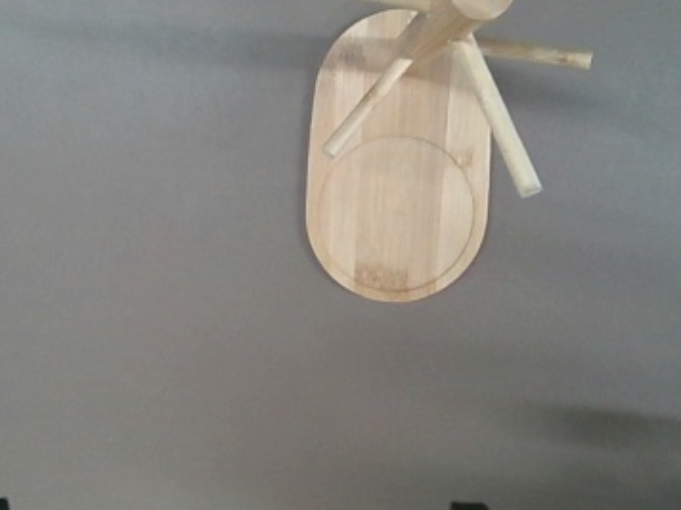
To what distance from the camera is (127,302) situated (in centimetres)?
59.0

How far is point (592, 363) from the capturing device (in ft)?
2.001

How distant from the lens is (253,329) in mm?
597

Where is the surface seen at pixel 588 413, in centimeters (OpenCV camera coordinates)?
(19.9, 12.9, 61.7)

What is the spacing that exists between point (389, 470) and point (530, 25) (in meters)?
0.369

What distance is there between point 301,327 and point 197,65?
0.221 metres

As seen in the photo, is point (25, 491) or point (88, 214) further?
point (25, 491)

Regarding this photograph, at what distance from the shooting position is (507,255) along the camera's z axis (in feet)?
1.945

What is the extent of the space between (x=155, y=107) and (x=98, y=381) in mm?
229

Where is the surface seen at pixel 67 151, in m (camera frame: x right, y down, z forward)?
(-0.215, -0.081, 0.569)

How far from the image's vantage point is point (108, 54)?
558 mm

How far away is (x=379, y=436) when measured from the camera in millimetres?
615

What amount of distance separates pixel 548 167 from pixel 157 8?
32.1 cm

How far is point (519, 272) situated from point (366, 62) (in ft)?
0.662

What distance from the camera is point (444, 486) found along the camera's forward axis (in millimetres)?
624

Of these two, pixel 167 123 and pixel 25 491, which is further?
pixel 25 491

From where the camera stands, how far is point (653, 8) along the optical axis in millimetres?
566

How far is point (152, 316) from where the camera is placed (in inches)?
23.34

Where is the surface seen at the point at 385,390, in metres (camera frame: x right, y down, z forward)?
(0.035, 0.111, 0.609)

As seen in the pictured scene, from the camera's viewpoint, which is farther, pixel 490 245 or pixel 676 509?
pixel 676 509

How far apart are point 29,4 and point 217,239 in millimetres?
231
